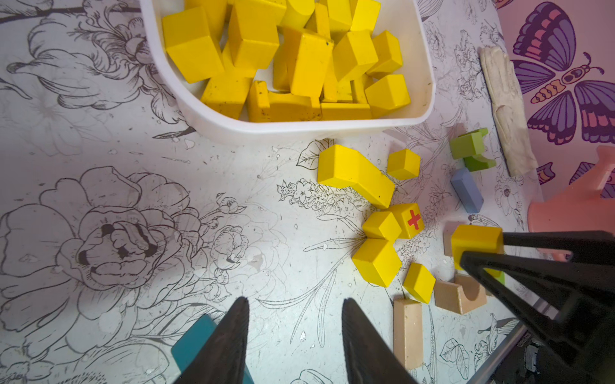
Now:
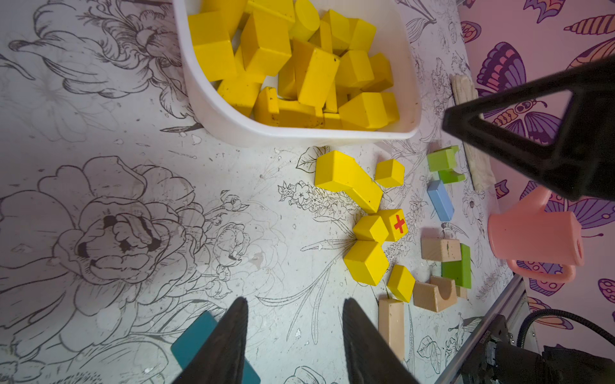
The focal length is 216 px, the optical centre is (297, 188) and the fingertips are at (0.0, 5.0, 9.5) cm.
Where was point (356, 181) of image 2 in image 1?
[362, 176]
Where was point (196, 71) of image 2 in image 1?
[168, 75]
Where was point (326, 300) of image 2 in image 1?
[333, 301]
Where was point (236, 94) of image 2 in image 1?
[226, 91]
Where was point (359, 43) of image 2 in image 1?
[361, 23]
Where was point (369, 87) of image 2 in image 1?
[375, 71]
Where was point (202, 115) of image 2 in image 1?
[191, 119]
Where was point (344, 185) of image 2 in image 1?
[348, 181]
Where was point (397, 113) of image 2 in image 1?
[407, 96]
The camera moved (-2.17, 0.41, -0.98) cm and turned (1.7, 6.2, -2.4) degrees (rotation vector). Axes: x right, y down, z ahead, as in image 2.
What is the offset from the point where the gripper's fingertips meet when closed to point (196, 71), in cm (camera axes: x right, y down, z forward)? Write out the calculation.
Match in image 1: (168, 75)
Lens distortion: small
With the camera's turn undone = (168, 75) rotated by (-1.7, -6.2, 2.4) degrees = (142, 69)
Shift in x = 142 - 196 = -54 px
Pixels from centre = 142 - 297 = -155 px
Depth = (focal length · move right - pixels from centre · move ahead) / shift = (216 · (-2.17) - (-155) · (-0.98)) / (-54) = (-468.72 - 151.9) / (-54) = -620.62 / (-54) = 11.5 cm
Right of the camera ≈ -5.4 cm
Down from the camera ≈ -5.9 cm
From the fingertips = (right, down, depth) - fingertips = (-5.4, -5.9, 11.5) - (0.0, 5.0, 9.5) = (-5.4, -10.9, 2.0) cm
Between the fingers? no
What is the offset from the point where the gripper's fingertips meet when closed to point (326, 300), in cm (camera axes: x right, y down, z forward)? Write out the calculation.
Match in image 1: (333, 301)
Lens distortion: small
With the camera's turn undone = (333, 301) rotated by (-1.7, -6.2, 2.4) degrees = (305, 309)
Shift in x = 305 - 326 = -21 px
Pixels from centre = 305 - 297 = 8 px
Depth = (focal length · move right - pixels from centre · move ahead) / shift = (216 · (-2.17) - 8 · (-0.98)) / (-21) = (-468.72 - (-7.84)) / (-21) = -460.88 / (-21) = 21.9 cm
Right of the camera ≈ 3.0 cm
Down from the camera ≈ 10.7 cm
From the fingertips = (right, down, depth) - fingertips = (3.0, 10.7, 21.9) - (0.0, 5.0, 9.5) = (3.0, 5.7, 12.4) cm
Between the fingers? no
